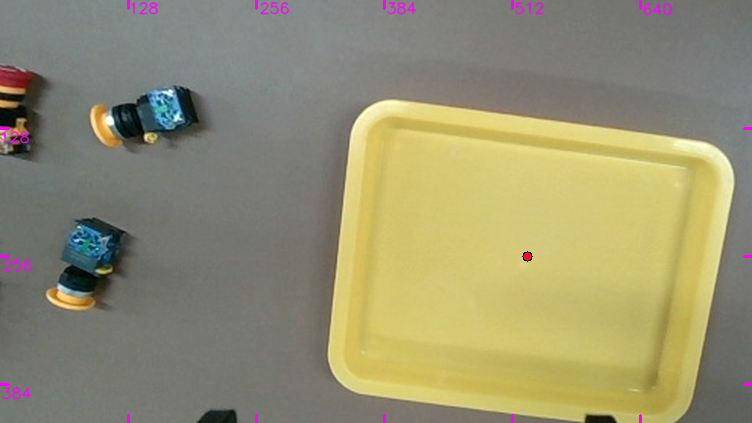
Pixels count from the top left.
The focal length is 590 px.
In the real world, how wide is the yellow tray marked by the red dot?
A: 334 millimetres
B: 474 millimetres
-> A
